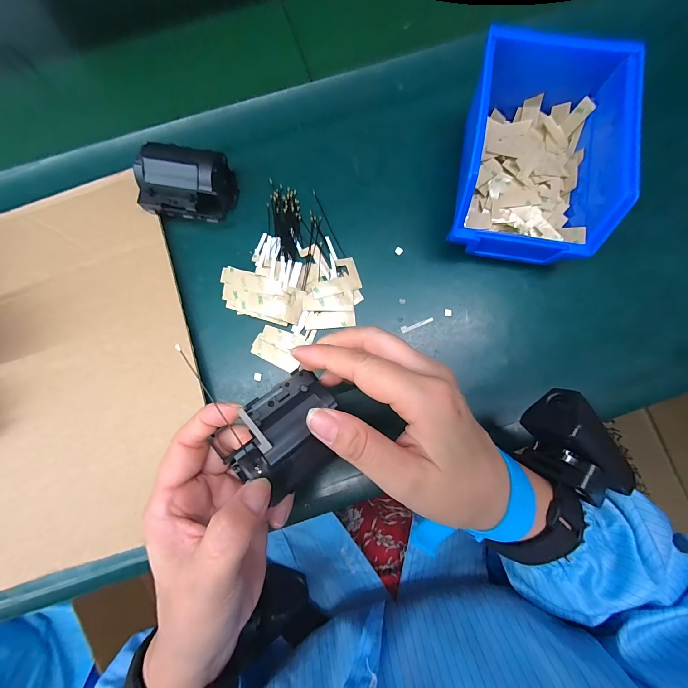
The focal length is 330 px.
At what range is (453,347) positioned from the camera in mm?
272

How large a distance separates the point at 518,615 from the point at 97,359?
1.183 feet

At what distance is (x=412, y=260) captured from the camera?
281 millimetres

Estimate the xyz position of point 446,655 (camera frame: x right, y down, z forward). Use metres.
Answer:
(0.064, 0.196, 0.205)

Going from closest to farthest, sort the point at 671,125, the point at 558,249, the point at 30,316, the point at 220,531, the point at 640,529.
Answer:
the point at 220,531 < the point at 640,529 < the point at 558,249 < the point at 30,316 < the point at 671,125

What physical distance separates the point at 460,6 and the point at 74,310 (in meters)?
0.465

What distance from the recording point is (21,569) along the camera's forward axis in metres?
0.247

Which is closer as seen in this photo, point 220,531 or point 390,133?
point 220,531

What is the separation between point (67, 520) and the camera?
0.250 metres

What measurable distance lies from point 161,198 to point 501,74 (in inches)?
11.56

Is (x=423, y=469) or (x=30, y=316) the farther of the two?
(x=30, y=316)

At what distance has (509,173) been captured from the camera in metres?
0.268

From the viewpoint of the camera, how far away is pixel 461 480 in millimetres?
148

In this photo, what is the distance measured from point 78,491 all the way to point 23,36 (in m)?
0.549

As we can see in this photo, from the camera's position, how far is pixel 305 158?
0.291m

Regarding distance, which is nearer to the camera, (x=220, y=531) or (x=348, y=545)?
(x=220, y=531)

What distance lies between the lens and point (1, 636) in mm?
508

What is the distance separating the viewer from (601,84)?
0.250m

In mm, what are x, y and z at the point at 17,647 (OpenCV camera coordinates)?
(-514, 479, 514)

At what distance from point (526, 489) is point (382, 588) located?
6.67 inches

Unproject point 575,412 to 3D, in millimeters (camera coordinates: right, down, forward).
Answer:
(128, 38, 180)

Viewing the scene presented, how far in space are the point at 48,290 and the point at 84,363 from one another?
7.0 cm

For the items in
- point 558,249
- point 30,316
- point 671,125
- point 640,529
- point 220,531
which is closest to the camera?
point 220,531
